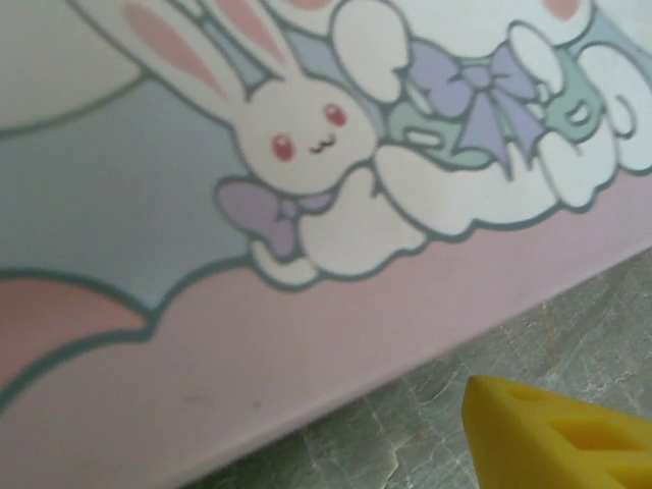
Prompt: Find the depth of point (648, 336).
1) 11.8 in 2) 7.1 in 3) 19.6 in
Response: 2) 7.1 in

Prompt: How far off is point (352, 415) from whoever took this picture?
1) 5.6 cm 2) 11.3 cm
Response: 2) 11.3 cm

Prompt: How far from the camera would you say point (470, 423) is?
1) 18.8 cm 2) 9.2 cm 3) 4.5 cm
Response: 2) 9.2 cm

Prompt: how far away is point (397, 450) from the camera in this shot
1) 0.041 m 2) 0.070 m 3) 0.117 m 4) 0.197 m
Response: 3) 0.117 m

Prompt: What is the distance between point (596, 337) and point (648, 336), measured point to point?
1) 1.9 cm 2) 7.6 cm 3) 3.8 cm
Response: 3) 3.8 cm

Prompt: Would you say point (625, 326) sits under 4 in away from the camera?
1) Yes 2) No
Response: 2) No

